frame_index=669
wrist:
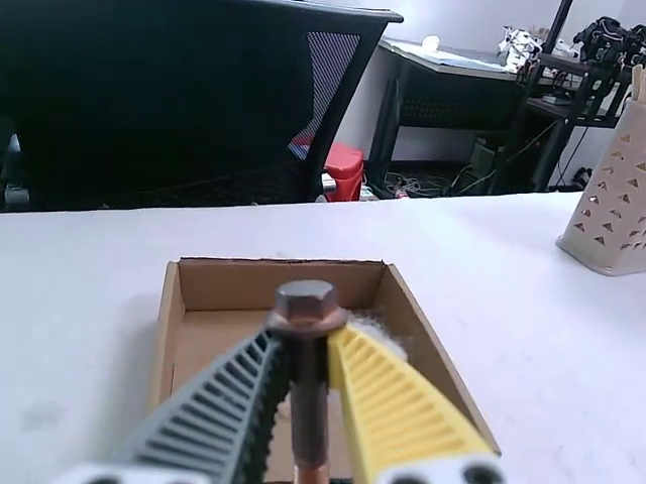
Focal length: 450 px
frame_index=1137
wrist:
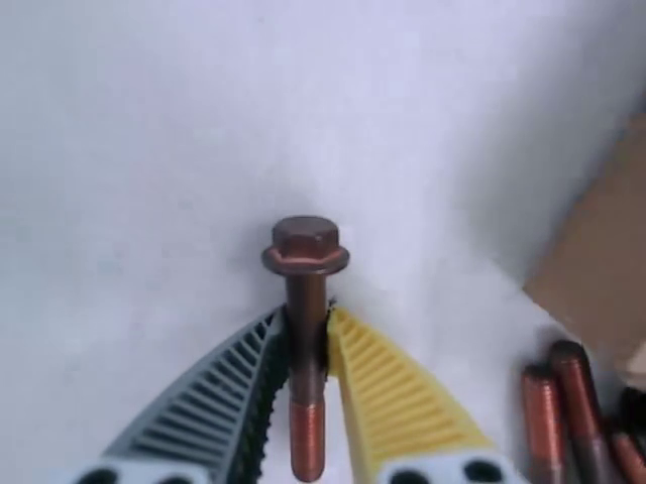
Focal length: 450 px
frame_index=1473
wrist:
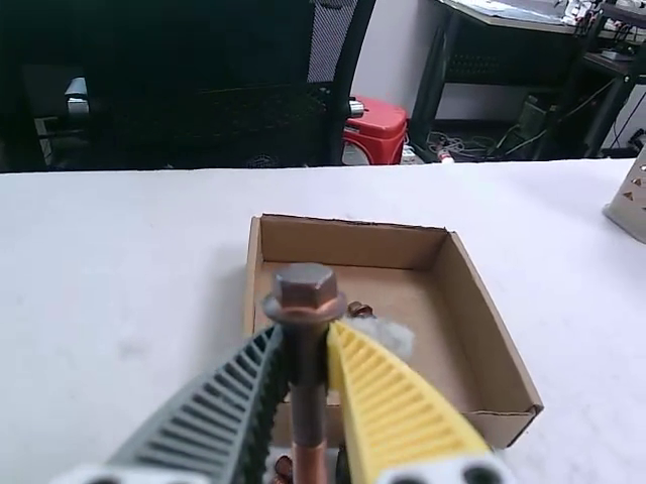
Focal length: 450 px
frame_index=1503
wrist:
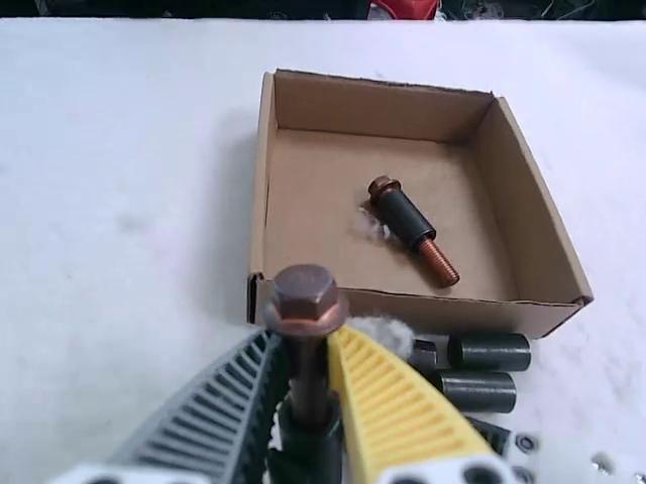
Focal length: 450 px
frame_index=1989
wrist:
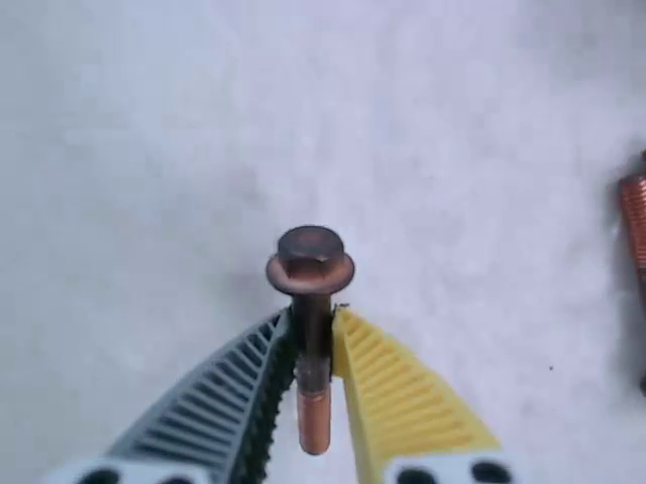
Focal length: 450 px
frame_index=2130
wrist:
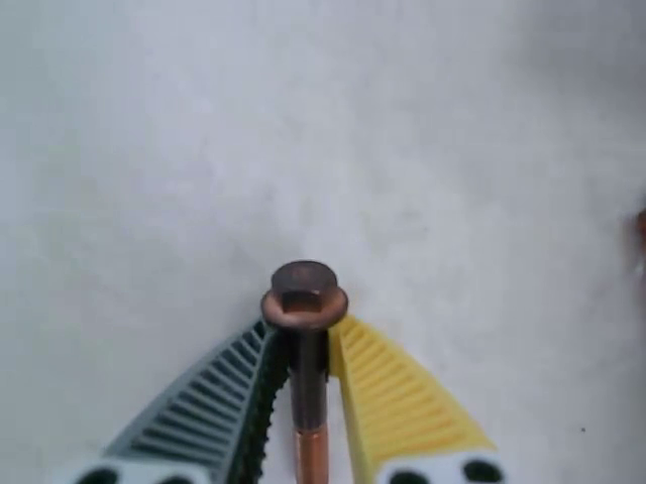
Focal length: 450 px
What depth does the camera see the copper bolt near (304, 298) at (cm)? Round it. 11 cm
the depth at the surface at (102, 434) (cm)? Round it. 17 cm
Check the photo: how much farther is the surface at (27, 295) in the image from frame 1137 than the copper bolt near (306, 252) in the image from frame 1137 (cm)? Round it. 2 cm
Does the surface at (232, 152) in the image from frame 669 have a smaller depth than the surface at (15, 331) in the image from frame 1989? no
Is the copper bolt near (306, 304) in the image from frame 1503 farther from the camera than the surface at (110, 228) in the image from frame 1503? no
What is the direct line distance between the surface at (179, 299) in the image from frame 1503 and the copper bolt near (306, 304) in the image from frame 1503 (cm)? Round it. 13 cm
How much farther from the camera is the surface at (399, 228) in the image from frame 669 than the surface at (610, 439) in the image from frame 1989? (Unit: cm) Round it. 32 cm
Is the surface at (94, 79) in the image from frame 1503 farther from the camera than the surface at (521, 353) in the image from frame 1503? yes
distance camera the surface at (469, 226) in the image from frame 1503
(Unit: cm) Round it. 28 cm
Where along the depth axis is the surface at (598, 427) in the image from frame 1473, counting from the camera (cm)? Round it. 27 cm
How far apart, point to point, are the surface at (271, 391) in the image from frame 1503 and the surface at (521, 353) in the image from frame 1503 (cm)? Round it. 16 cm
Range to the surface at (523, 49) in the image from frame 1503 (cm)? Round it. 42 cm
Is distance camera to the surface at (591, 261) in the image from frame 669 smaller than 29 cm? no
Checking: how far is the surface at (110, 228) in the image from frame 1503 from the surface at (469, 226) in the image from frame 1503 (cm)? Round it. 21 cm
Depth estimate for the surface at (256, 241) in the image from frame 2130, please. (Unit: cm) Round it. 15 cm
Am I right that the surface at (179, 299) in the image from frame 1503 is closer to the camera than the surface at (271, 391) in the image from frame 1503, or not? no
